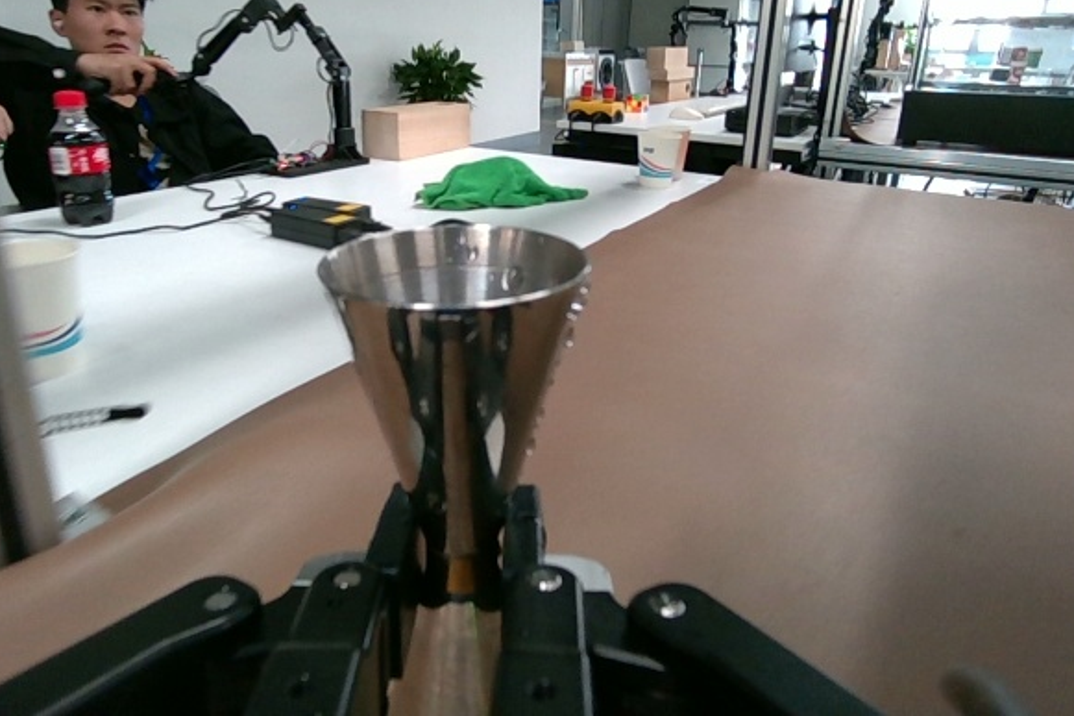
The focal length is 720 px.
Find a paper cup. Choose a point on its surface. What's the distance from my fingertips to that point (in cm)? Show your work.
Where the fingertips would meet: pixel (463, 550), depth ≈ 16.4 cm
Paper cup: pixel (41, 263), depth ≈ 47.3 cm
Ahead = object depth - fingertip depth = 47.3 - 16.4 = 30.9 cm
Right of the fingertips ≈ -30.1 cm
Down from the fingertips ≈ -7.3 cm
Straight-line distance = √(ahead² + right² + down²) = √(30.9² + (-30.1)² + (-7.3)²) = 43.8 cm
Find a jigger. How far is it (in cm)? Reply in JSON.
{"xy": [459, 313], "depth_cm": 11.1}
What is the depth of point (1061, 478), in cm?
38.0
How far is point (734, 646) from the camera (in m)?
0.101
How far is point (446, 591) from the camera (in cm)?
14.6
